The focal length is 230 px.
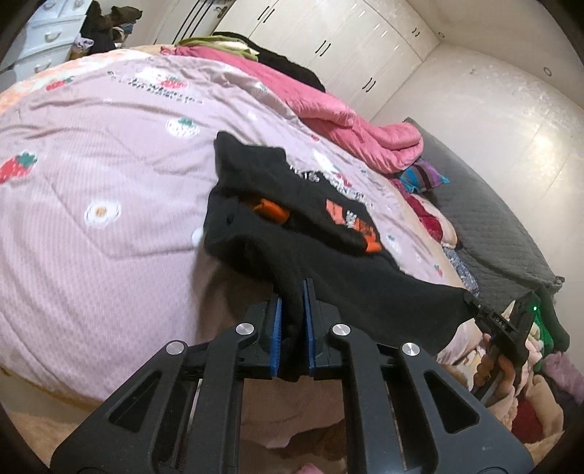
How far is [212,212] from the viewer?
23.3cm

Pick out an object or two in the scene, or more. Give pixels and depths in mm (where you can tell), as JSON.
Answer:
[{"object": "small black T-shirt", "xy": [321, 247], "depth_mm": 316}, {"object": "pink strawberry-print bed cover", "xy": [91, 175]}]

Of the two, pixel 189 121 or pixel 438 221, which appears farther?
pixel 438 221

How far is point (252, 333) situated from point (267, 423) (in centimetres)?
12.8

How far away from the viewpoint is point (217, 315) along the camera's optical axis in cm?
16.8

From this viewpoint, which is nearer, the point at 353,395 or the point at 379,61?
the point at 353,395

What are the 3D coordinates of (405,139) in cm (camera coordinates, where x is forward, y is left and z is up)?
(152.3, -90.6, 73.7)

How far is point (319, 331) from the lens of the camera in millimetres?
79

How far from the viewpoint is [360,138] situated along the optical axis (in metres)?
1.219

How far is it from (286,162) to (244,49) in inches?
38.68

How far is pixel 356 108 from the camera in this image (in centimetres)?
266.0

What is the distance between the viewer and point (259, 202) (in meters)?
0.286

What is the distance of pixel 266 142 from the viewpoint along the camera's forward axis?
1.601 ft

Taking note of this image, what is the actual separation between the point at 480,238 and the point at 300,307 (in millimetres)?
1656

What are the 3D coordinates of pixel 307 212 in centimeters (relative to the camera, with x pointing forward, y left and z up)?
(33.3, -2.3, 2.9)

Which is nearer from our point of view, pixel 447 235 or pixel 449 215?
pixel 447 235

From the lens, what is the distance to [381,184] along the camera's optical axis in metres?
0.977

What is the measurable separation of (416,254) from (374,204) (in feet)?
0.726
